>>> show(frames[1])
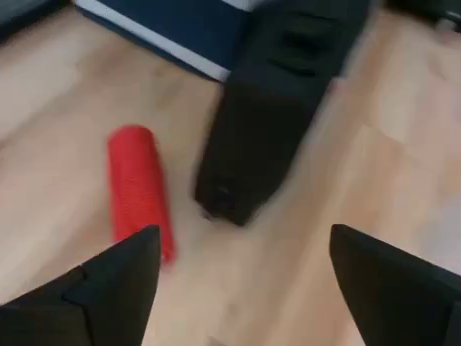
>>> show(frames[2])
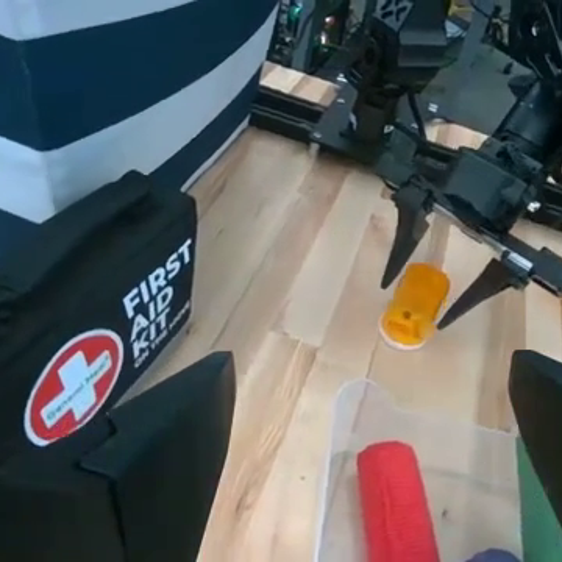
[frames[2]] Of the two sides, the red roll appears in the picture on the right.
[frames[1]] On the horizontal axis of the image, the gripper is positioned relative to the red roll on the right.
